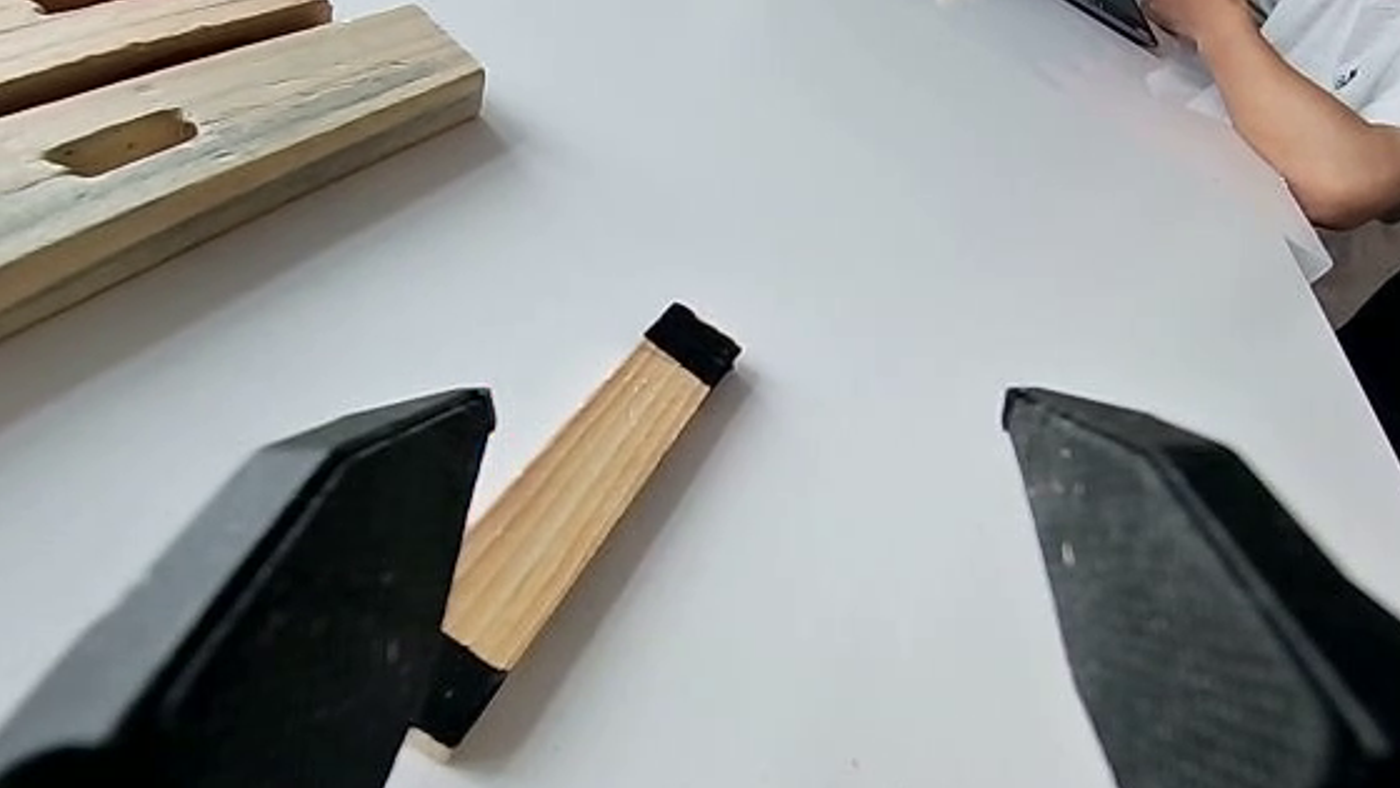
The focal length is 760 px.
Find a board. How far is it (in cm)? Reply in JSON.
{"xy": [126, 173], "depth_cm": 14.8}
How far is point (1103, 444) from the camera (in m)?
0.075
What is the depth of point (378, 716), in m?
0.073
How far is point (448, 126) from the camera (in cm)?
21.8
